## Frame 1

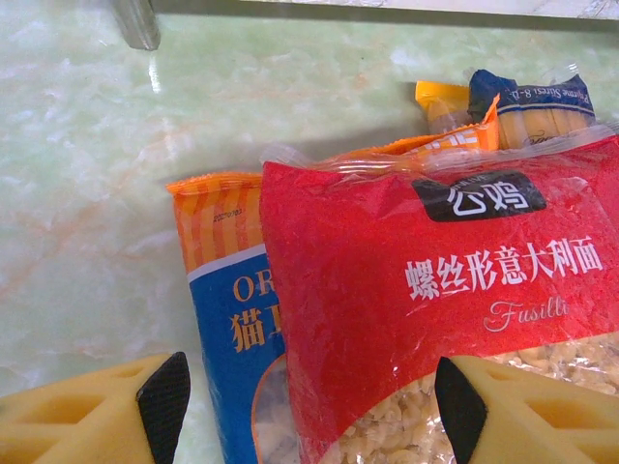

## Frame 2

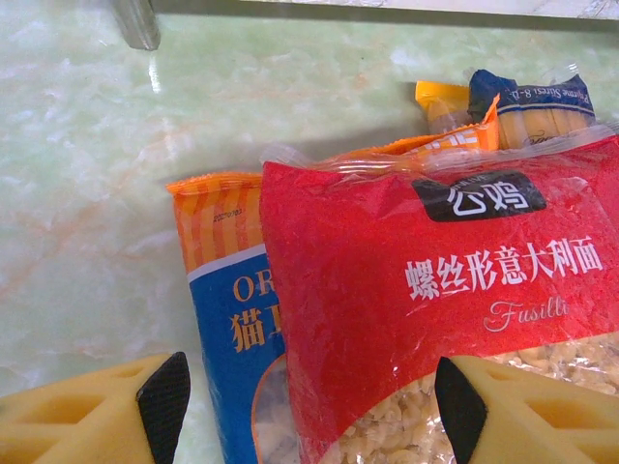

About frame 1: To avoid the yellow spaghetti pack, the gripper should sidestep left.
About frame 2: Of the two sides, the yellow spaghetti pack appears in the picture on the right.
